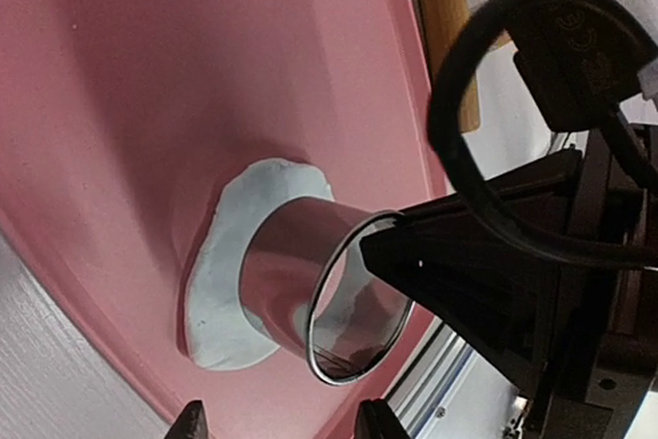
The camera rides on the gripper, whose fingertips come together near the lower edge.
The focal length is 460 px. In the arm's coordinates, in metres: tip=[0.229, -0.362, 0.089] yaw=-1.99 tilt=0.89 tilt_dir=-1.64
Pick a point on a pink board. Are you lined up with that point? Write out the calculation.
Pink board: at (132, 39)
Going straight down, the gripper lands at: (115, 311)
Error right in the picture ~ 0.011 m
Error up in the picture ~ 0.093 m
Picture right, in the arm's axes = (cos(yaw), sin(yaw)) = (cos(-1.99), sin(-1.99)) = (-0.407, -0.913)
Picture up, in the arm's axes = (-sin(yaw), cos(yaw)) = (0.913, -0.407)
Move = error right * picture right + error up * picture up = 0.011 * (-0.407, -0.913) + 0.093 * (0.913, -0.407) = (0.080, -0.048) m
New position = tip + move = (0.229, -0.362) + (0.080, -0.048) = (0.309, -0.410) m
Length of the move = sqrt(0.080**2 + (-0.048)**2) = 0.093 m
Lined up (within 0.02 m)? 0.093 >= 0.02, so no
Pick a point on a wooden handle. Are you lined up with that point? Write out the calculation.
Wooden handle: at (443, 4)
Going straight down, the gripper lands at: (115, 311)
Error right in the picture ~ 0.200 m
Error up in the picture ~ 0.135 m
Picture right, in the arm's axes = (cos(yaw), sin(yaw)) = (cos(-1.99), sin(-1.99)) = (-0.407, -0.913)
Picture up, in the arm's axes = (-sin(yaw), cos(yaw)) = (0.913, -0.407)
Move = error right * picture right + error up * picture up = 0.200 * (-0.407, -0.913) + 0.135 * (0.913, -0.407) = (0.042, -0.238) m
New position = tip + move = (0.229, -0.362) + (0.042, -0.238) = (0.271, -0.600) m
Length of the move = sqrt(0.042**2 + (-0.238)**2) = 0.242 m
Lined up (within 0.02 m)? 0.242 >= 0.02, so no
